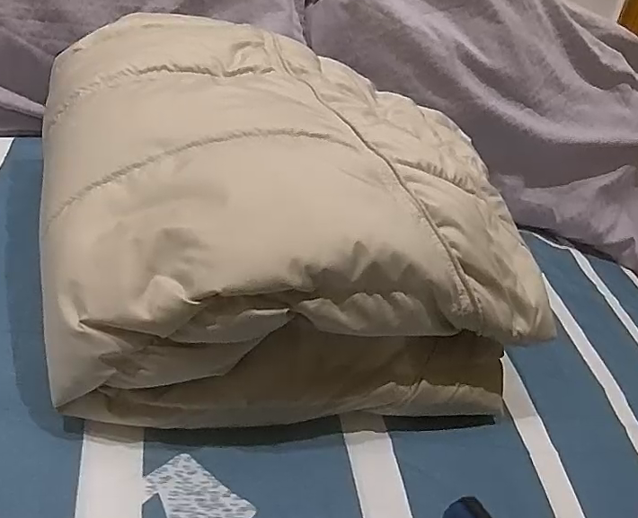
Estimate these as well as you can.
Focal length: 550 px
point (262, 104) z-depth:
11.4 inches
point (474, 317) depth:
10.8 inches
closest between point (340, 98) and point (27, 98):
point (340, 98)
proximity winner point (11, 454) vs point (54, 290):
point (11, 454)
